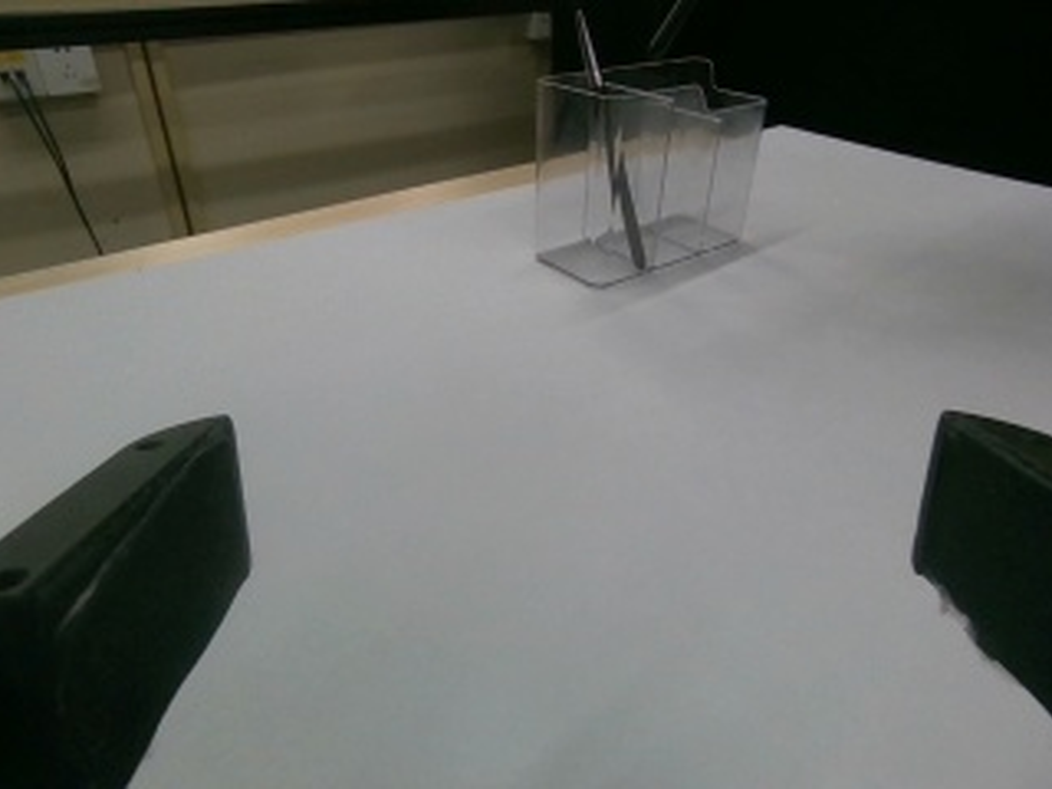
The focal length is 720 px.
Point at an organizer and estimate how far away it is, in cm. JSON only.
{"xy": [645, 139], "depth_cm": 35.9}
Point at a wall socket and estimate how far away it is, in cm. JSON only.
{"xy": [60, 70], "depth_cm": 119.3}
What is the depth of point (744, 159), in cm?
41.5
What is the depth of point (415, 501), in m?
0.250
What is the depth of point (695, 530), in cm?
23.8
